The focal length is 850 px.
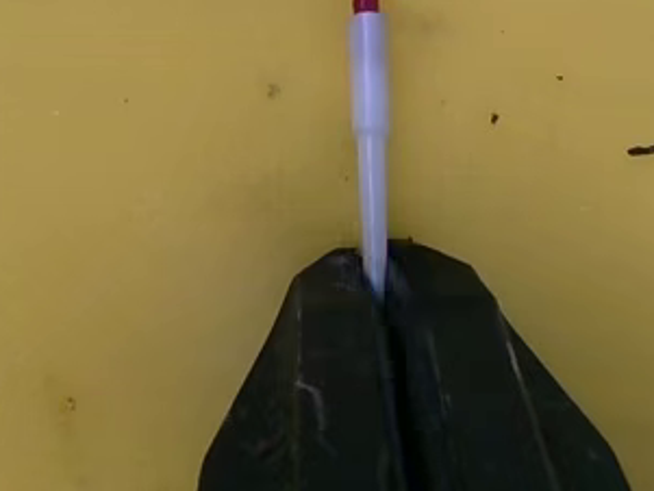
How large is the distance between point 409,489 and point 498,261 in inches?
1.45

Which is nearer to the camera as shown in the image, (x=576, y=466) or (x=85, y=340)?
(x=576, y=466)

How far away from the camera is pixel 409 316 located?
8.1cm

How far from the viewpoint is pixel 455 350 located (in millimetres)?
76

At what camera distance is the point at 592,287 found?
0.100 metres

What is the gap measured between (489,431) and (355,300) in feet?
0.063

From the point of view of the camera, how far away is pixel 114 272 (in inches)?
3.87

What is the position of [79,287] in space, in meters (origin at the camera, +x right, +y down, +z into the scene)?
(-0.029, 0.005, 0.098)

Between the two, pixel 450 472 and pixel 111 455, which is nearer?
pixel 450 472

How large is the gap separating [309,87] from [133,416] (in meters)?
0.043

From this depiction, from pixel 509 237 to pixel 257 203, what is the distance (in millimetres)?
30

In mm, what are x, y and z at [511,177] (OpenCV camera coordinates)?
(22, -8, 102)

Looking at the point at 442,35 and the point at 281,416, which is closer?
the point at 281,416

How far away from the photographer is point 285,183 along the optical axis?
101mm

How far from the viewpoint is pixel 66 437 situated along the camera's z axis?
0.310ft

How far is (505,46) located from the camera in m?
0.104

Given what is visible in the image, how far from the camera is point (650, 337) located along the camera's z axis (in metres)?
0.099

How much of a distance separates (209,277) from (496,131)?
0.038m

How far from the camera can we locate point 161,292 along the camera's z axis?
98mm

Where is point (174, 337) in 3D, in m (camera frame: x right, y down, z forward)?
(-0.017, 0.010, 0.097)
